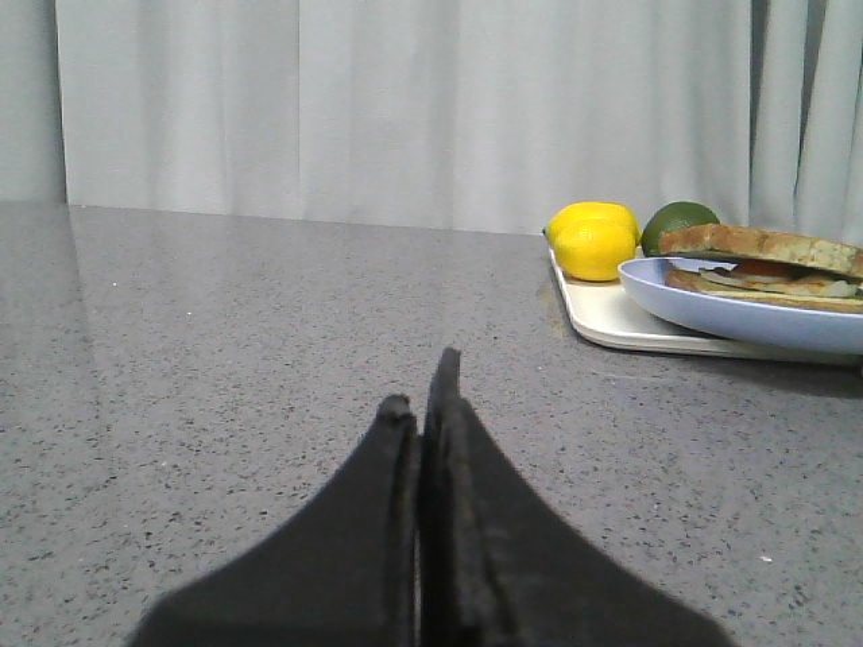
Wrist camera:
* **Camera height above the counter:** 17.3 cm.
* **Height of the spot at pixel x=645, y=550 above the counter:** 0.0 cm.
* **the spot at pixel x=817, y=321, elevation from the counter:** 4.7 cm.
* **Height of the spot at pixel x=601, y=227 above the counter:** 5.0 cm.
